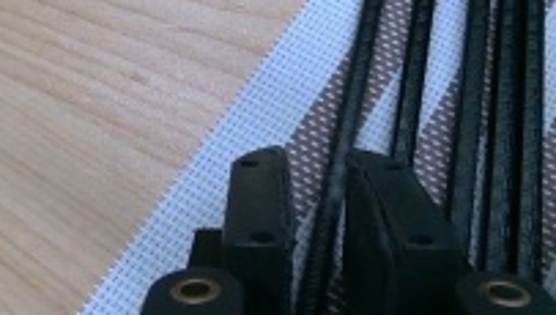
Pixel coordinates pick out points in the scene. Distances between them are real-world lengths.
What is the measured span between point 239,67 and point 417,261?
7.2 cm

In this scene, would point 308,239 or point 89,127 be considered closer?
point 308,239

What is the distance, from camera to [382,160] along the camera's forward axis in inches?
3.73

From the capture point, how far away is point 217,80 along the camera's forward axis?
130 millimetres

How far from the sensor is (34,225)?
116mm

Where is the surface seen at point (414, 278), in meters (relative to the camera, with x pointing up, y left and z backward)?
(-0.015, -0.017, -0.073)

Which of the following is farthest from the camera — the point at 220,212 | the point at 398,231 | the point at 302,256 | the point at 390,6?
the point at 390,6

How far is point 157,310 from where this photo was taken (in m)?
0.066

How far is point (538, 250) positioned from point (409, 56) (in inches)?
1.92

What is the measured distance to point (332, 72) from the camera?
0.132 metres

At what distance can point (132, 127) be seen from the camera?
12.5 centimetres

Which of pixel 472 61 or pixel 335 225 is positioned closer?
pixel 335 225

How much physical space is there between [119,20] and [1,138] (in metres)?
0.037

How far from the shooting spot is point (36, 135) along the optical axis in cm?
12.3

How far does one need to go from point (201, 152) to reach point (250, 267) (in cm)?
5.2

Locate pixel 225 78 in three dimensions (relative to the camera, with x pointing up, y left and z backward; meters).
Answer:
(0.017, 0.011, -0.131)

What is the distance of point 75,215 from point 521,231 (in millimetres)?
87

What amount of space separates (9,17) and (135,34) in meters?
0.029

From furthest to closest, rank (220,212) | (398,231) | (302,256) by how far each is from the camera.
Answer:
(220,212), (302,256), (398,231)

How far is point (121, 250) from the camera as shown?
4.49 inches

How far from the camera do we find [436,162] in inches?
4.85

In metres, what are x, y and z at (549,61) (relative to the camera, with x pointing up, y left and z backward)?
(0.021, -0.061, -0.135)
